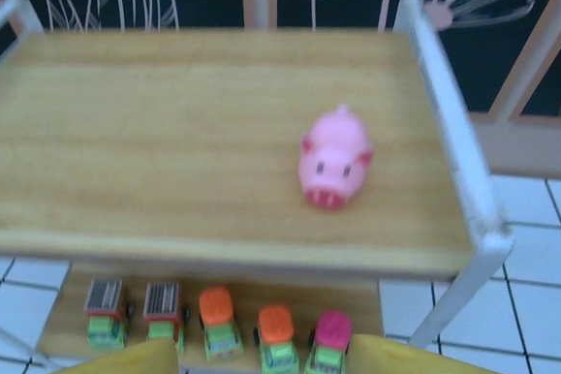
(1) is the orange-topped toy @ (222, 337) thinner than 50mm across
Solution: yes
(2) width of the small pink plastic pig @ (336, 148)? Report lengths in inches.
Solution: 1.6in
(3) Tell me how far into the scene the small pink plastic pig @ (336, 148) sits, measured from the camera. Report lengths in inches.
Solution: 6.6in
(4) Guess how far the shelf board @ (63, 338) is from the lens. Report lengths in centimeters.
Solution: 32.4cm
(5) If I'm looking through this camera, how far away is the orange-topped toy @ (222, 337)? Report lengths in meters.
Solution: 0.291m
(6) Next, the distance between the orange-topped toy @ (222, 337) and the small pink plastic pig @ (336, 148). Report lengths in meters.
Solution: 0.184m
